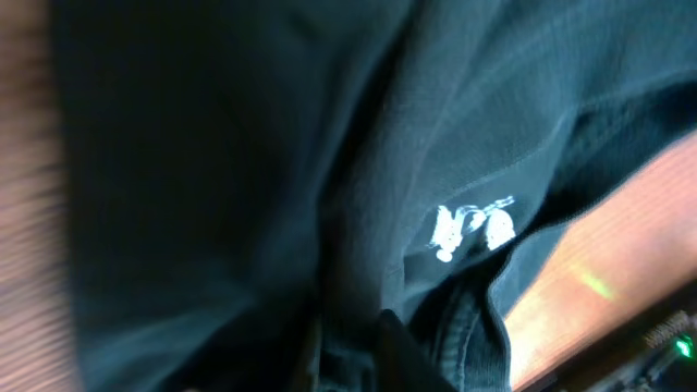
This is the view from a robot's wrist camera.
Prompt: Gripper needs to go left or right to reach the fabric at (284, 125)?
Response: left

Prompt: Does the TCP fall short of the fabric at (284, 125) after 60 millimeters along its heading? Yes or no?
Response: no

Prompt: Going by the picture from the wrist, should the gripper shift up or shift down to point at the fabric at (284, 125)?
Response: up

